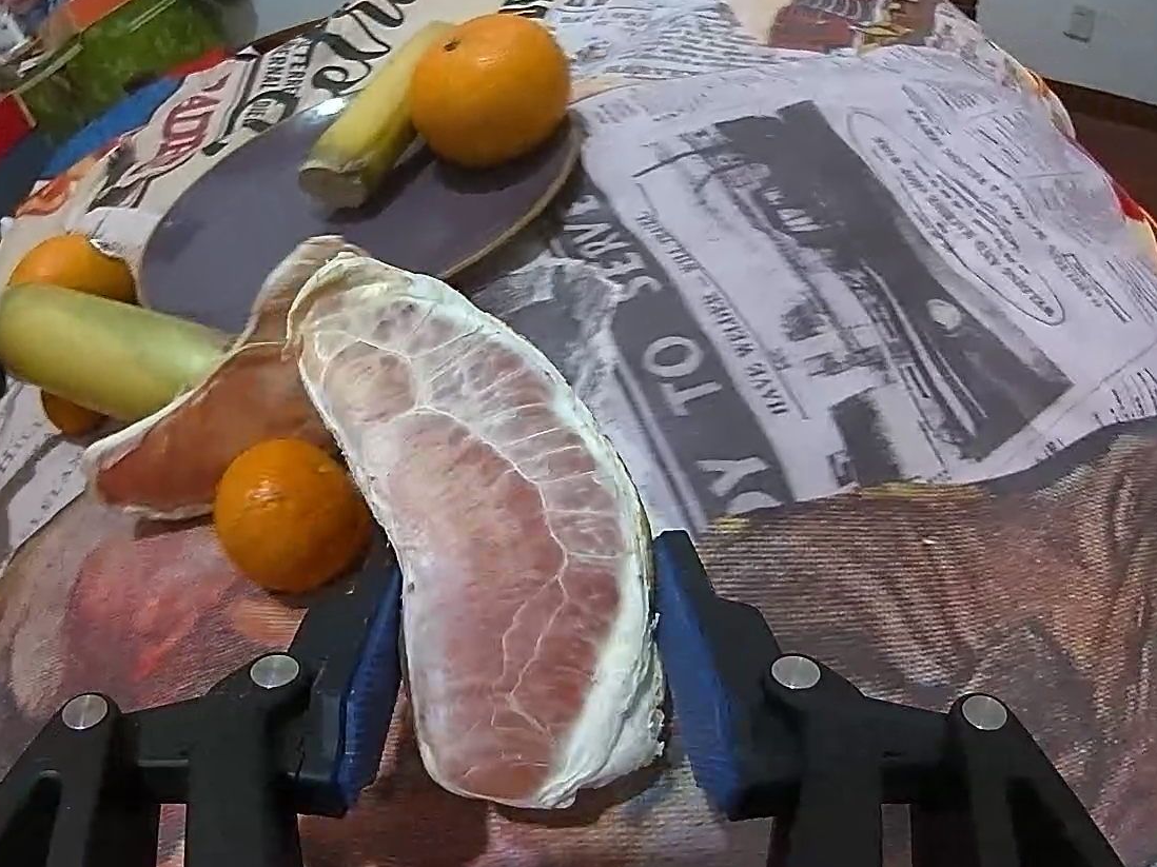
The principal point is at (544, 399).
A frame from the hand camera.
(1) What is the camera-relative position of the peeled pomelo segment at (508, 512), in metres, with the axes x right, y up, z backward?
Solution: (-0.003, -0.020, -0.107)
